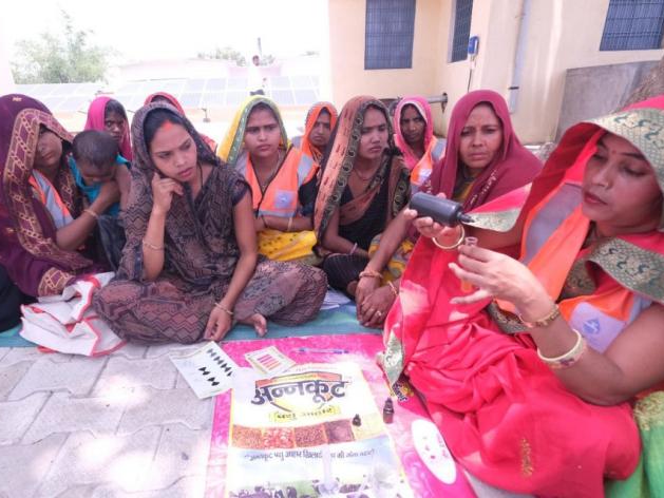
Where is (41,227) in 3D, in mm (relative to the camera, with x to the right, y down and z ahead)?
(-1655, -124, 2300)

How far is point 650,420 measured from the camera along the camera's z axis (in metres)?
1.26

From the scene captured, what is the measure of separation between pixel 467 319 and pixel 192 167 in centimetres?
142

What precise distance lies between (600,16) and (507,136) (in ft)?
23.9

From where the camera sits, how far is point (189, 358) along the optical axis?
2.05 meters

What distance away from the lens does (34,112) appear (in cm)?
228

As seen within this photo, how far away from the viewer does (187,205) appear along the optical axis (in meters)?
2.21

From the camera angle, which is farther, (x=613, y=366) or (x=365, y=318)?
(x=365, y=318)

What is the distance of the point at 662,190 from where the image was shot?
114cm

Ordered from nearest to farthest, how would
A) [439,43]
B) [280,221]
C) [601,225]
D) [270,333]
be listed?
1. [601,225]
2. [270,333]
3. [280,221]
4. [439,43]

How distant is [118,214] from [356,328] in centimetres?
155

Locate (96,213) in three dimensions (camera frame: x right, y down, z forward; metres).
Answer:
(-1.41, -0.21, 2.44)

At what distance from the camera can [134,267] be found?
7.13 ft

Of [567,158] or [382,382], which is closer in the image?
[567,158]

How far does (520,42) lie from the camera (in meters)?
7.49

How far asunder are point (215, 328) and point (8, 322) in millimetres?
1235

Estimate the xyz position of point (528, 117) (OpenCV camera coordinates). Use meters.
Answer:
(3.42, -2.32, 7.97)

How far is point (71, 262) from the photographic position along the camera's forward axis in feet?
7.93

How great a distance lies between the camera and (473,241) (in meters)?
1.73

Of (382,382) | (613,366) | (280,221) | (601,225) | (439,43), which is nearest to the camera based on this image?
(613,366)

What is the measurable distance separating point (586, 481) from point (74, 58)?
3980 centimetres

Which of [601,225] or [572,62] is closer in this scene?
[601,225]

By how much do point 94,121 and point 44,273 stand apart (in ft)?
3.88
